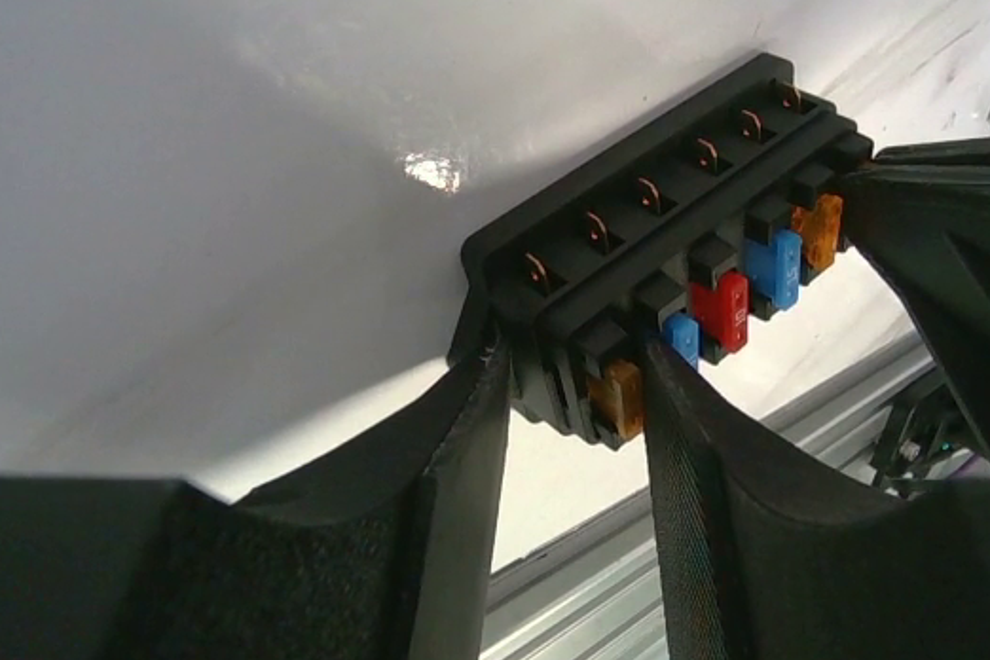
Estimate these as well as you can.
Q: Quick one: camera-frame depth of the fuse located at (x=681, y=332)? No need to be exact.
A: 14 centimetres
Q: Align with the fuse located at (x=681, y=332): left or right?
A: right
